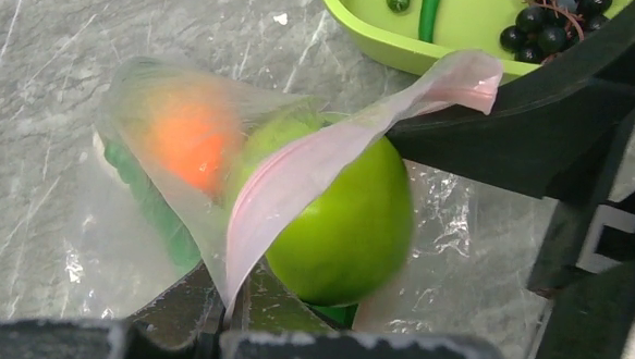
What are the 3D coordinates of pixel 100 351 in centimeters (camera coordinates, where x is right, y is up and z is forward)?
(-1.5, -1.2, 3.1)

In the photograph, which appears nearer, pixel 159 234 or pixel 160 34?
pixel 159 234

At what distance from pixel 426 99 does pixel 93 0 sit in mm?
378

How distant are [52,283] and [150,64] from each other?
19.9 cm

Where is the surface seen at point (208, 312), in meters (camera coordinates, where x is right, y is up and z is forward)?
(-0.019, -0.024, 0.082)

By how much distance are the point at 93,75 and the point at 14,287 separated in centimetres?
19.3

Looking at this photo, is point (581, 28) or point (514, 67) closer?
point (514, 67)

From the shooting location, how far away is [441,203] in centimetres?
35.7

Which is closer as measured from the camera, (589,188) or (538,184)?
(589,188)

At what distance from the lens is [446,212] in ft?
1.17

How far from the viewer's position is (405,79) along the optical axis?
0.38 meters

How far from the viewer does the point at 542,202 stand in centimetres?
35.4

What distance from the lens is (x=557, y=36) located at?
34.4 centimetres

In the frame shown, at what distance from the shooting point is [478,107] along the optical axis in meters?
0.16

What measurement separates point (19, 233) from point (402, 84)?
0.34 meters

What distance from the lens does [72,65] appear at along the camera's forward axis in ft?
1.31

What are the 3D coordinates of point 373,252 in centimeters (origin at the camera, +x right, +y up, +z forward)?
(2.0, -2.7, 17.6)

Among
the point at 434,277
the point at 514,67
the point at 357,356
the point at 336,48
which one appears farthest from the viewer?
the point at 336,48

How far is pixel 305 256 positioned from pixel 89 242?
0.26m

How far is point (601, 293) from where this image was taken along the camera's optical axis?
0.362ft

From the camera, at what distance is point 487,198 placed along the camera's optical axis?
35.7 cm

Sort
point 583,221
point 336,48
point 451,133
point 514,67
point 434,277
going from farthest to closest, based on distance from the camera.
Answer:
point 336,48
point 434,277
point 514,67
point 451,133
point 583,221

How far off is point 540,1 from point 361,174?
266mm
